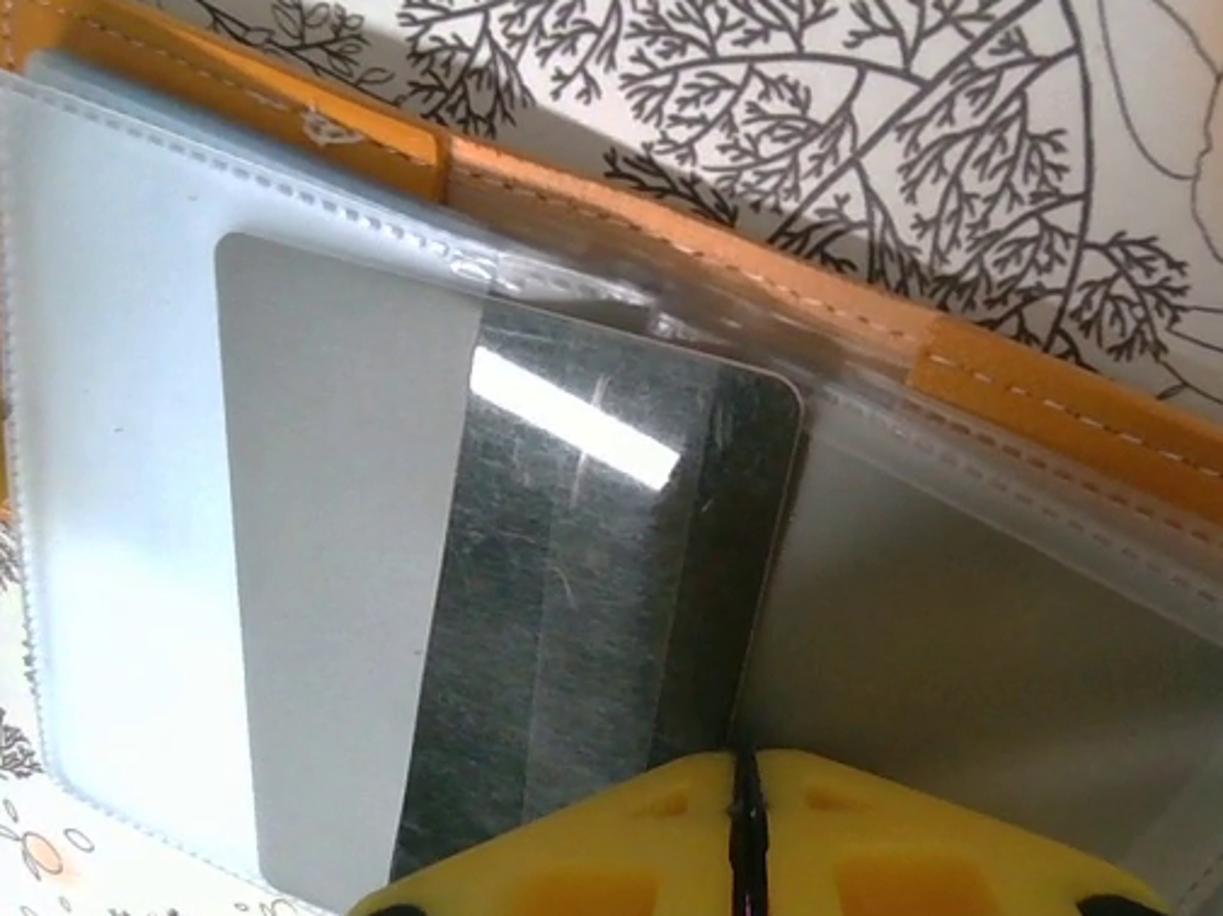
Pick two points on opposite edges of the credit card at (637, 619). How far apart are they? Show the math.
Real size: about 3.1 cm
Edges: (439, 587), (747, 637)
Size in the image = sqrt((747 - 439)^2 + (637 - 587)^2) = 312 px
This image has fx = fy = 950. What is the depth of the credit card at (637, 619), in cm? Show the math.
Depth = focal length * real size / size in the image = 950 * 3.1 / 312 = 9.4 cm
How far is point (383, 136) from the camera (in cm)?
8.2
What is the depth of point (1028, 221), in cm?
7.3
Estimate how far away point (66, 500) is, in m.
0.105
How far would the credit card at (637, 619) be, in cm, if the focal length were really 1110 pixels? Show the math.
Depth = focal length * real size / size in the image = 1110 * 3.1 / 312 = 11.0 cm
